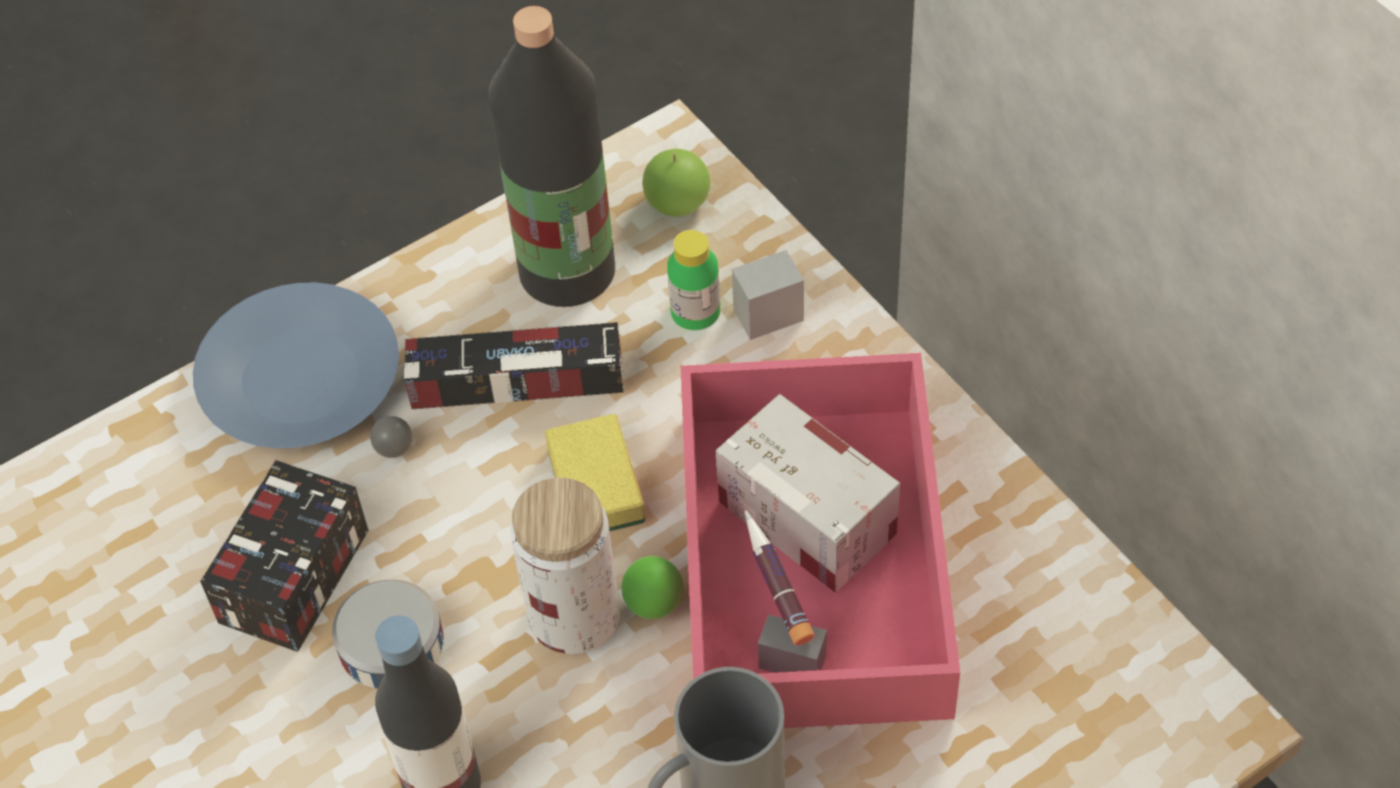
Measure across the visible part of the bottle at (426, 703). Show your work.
Real size ≈ 5.9 cm
Endpoints: (378, 717), (458, 695)
Apparent size = √((458 - 378)² + (717 - 695)²) = 83 px
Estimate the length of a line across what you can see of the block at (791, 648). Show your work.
Real size ≈ 5.3 cm
Endpoints: (759, 640), (824, 657)
Apparent size = √((824 - 759)² + (657 - 640)²) = 67 px
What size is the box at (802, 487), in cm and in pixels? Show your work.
Real size ≈ 15.0 cm
Endpoints: (734, 434), (880, 548)
Apparent size = √((880 - 734)² + (548 - 434)²) = 185 px
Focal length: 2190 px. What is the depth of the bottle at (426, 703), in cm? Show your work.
Distance = focal length × real size / apparent size = 2190 × 5.9 / 83 = 155.7 cm
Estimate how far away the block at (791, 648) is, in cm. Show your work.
Distance = focal length × real size / apparent size = 2190 × 5.3 / 67 = 173.2 cm
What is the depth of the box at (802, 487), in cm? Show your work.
Distance = focal length × real size / apparent size = 2190 × 15.0 / 185 = 177.6 cm
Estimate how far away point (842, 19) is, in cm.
315.8
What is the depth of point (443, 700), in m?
1.55
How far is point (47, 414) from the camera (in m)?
2.80
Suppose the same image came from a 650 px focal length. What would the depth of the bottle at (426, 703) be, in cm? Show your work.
Distance = focal length × real size / apparent size = 650 × 5.9 / 83 = 46.2 cm
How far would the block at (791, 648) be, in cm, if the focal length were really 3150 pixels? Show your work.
Distance = focal length × real size / apparent size = 3150 × 5.3 / 67 = 249.2 cm
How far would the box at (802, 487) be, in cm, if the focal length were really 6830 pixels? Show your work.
Distance = focal length × real size / apparent size = 6830 × 15.0 / 185 = 553.8 cm
